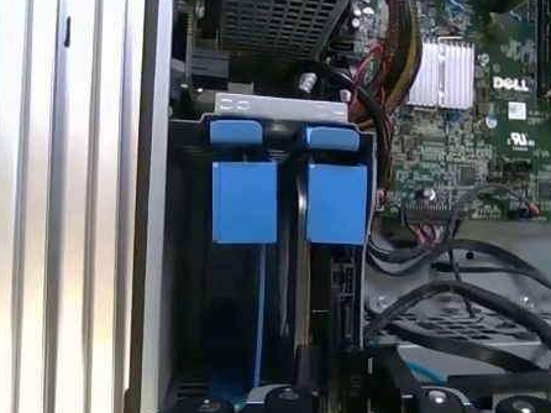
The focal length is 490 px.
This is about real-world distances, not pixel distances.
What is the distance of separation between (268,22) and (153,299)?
13.8 cm

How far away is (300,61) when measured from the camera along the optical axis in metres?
0.247

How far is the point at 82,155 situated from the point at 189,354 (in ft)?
0.447

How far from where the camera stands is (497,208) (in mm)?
311

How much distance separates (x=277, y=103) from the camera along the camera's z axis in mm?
161

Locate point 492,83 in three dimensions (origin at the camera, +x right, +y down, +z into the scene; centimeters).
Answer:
(14.3, -8.1, 31.3)

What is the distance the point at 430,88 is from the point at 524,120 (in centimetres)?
7.2

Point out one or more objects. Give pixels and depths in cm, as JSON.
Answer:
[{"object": "disk", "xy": [336, 204], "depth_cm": 16.1}, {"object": "motherboard", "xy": [509, 99], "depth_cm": 31.5}]

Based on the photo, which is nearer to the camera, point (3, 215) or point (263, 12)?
point (263, 12)

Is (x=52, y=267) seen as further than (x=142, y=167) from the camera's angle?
Yes

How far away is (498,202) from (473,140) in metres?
0.044

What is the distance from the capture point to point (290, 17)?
21.4 centimetres

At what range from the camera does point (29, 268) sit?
0.297 m

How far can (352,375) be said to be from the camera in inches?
5.92

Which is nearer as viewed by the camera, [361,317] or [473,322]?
[361,317]

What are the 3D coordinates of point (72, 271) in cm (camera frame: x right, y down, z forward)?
(-12.1, 3.9, 30.0)

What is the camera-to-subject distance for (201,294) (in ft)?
0.969

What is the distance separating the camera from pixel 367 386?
0.491 feet
